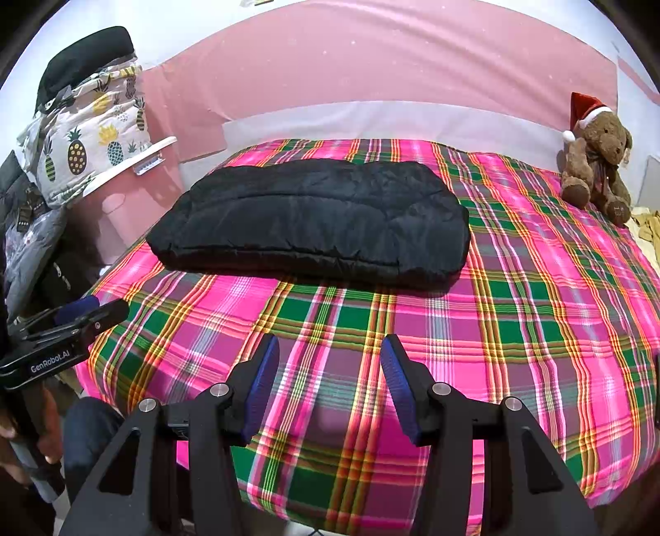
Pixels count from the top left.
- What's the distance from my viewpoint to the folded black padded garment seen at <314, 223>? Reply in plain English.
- The folded black padded garment seen at <314, 223> sits about 0.295 metres away.
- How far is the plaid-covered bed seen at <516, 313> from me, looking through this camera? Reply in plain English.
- I'd estimate 0.270 metres.
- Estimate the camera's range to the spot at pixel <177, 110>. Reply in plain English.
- Maybe 0.873 metres.
